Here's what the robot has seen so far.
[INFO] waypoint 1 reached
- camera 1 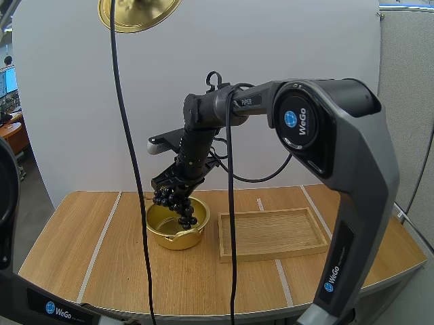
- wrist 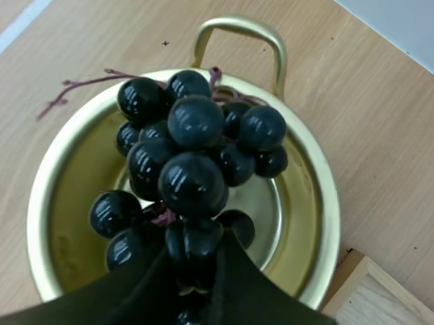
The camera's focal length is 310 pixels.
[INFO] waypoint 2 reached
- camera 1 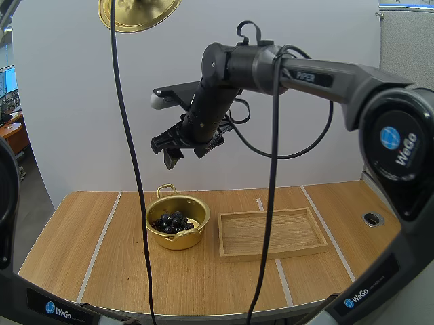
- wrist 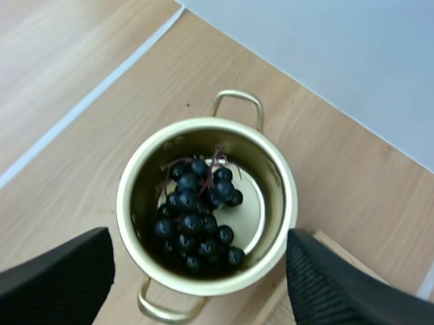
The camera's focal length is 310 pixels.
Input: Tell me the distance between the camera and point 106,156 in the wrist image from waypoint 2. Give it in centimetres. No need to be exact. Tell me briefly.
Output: Depth: 39 cm.
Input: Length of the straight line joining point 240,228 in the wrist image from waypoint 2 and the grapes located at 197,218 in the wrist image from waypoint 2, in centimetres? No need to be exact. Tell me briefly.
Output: Best guess: 6 cm.
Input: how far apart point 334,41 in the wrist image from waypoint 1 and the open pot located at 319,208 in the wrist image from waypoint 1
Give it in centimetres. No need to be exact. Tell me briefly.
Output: approx 15 cm
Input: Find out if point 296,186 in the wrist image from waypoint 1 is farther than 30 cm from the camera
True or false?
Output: False
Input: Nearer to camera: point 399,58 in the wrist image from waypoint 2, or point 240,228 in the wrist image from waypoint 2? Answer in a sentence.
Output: Point 399,58 in the wrist image from waypoint 2 is nearer the lens.
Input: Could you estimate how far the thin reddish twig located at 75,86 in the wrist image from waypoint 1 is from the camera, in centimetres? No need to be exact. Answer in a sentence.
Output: I'd estimate 26 cm.
